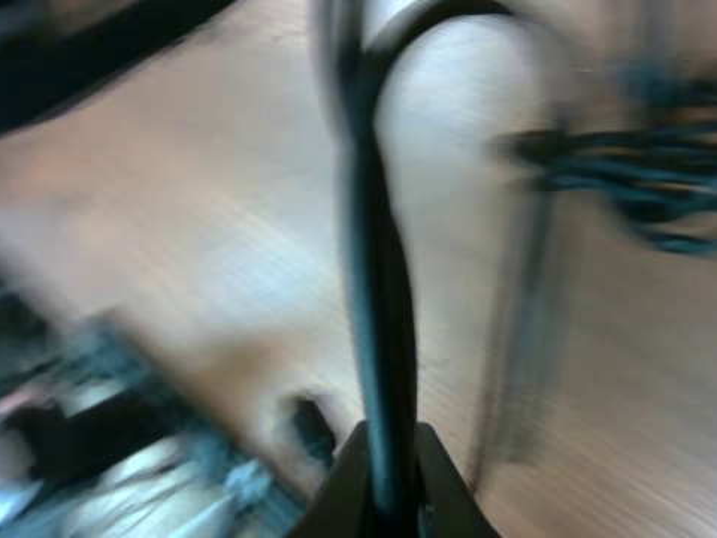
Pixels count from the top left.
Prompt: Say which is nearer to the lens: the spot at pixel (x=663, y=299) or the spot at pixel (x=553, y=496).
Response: Pretty sure it's the spot at pixel (x=663, y=299).

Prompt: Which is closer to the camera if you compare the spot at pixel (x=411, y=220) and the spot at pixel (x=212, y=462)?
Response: The spot at pixel (x=411, y=220), I think.

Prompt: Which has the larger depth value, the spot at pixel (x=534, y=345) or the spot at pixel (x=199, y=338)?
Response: The more distant is the spot at pixel (x=199, y=338).

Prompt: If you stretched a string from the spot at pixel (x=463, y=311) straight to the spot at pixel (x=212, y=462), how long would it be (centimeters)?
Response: Roughly 30.9 cm.

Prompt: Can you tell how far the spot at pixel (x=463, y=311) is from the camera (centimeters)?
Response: About 31.6 cm from the camera.

